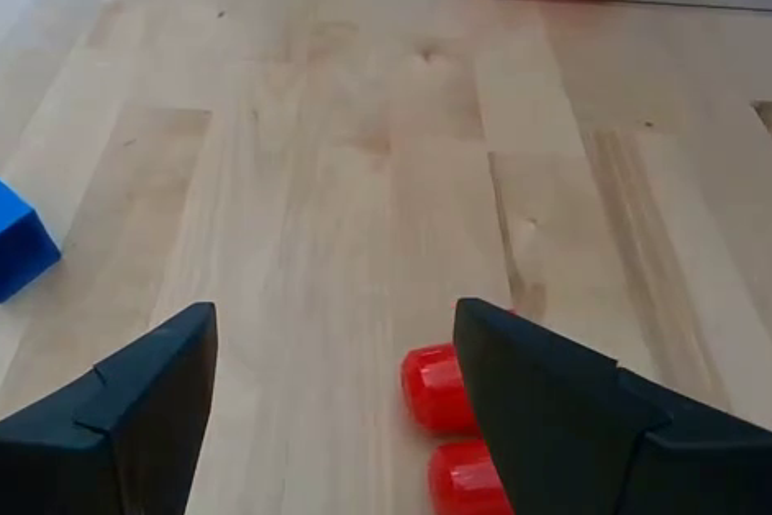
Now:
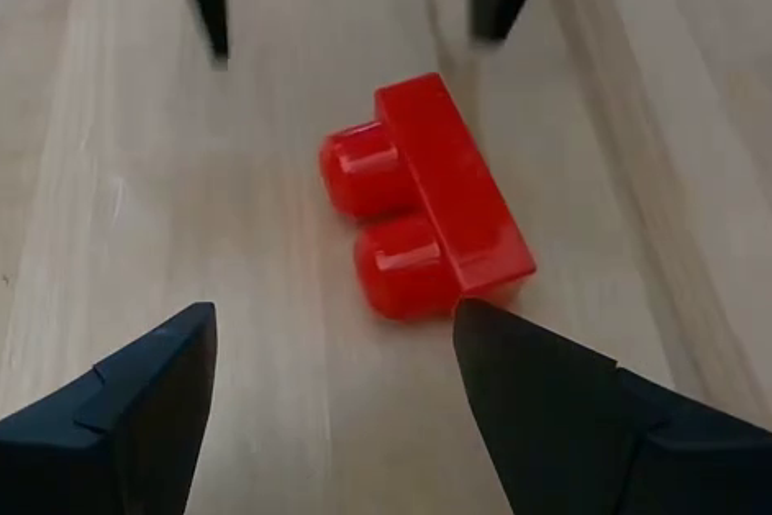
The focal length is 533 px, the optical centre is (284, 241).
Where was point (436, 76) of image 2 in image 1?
[513, 311]
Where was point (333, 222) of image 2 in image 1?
[406, 424]
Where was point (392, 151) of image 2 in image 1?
hidden
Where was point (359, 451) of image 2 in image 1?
out of view
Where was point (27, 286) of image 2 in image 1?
hidden
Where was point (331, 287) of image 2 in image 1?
[402, 491]
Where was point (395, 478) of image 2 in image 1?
out of view
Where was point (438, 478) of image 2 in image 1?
out of view
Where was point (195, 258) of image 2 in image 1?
[278, 442]
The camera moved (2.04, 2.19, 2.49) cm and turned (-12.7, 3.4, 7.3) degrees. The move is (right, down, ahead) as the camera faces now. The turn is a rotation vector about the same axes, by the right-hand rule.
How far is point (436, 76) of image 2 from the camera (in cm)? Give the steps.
In image 1: (513, 311)
Lens distortion: small
With the camera's turn undone = (513, 311) rotated by (12.7, -3.4, -7.3) degrees = (476, 165)
Shift in y = 165 - 76 = 89 px
Pixels from centre = 165 - 241 = -76 px
Depth = (focal length * move down - pixels from centre * move ahead) / shift = (533 * 2.19 - (-76) * 2.49) / 89 = (1167.27 - (-189.24)) / 89 = 1356.51 / 89 = 15.2 cm
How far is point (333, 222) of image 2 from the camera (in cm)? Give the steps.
In image 1: (406, 424)
Lens distortion: small
With the camera's turn undone = (406, 424) rotated by (12.7, -3.4, -7.3) degrees = (382, 284)
Shift in y = 284 - 222 = 62 px
Pixels from centre = 284 - 241 = 43 px
Depth = (focal length * move down - pixels from centre * move ahead) / shift = (533 * 2.19 - 43 * 2.49) / 62 = (1167.27 - 107.07) / 62 = 1060.2 / 62 = 17.1 cm
